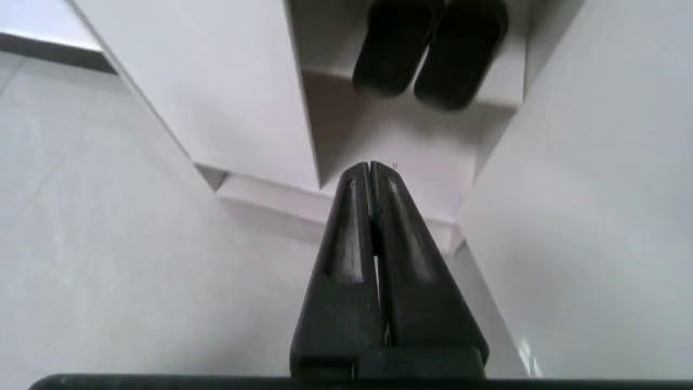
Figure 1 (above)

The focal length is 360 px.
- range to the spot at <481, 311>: 66.2 cm.
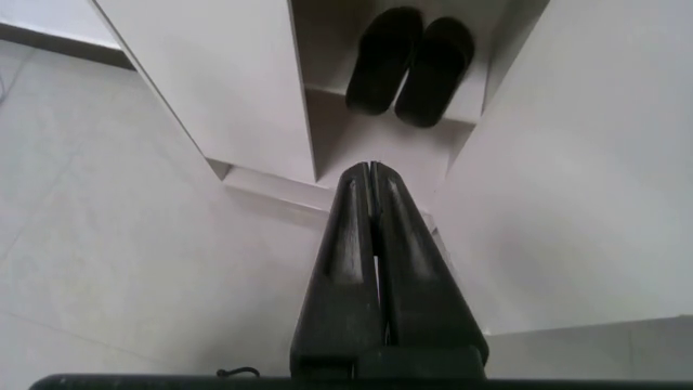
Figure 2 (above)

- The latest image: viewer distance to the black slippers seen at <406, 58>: 58.3 cm.
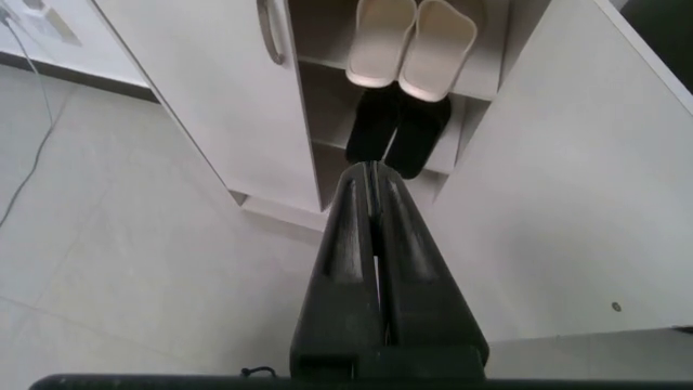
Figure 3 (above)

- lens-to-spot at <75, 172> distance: 115.3 cm.
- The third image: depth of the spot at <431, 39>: 50.4 cm.
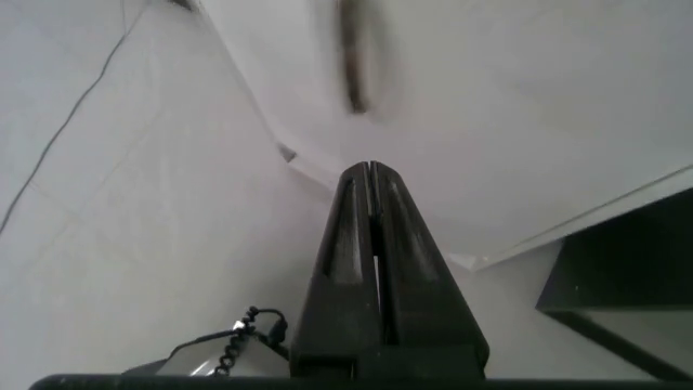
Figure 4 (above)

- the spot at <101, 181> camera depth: 99.8 cm.
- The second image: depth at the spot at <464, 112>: 56.5 cm.
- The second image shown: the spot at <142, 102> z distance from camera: 101.1 cm.
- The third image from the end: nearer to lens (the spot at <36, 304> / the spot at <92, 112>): The spot at <36, 304>.
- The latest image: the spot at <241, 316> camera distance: 83.2 cm.
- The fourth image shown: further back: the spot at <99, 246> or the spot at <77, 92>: The spot at <77, 92>.
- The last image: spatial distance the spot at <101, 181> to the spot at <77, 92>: 37.2 cm.
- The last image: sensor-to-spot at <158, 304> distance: 87.6 cm.
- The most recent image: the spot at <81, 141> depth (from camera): 105.9 cm.
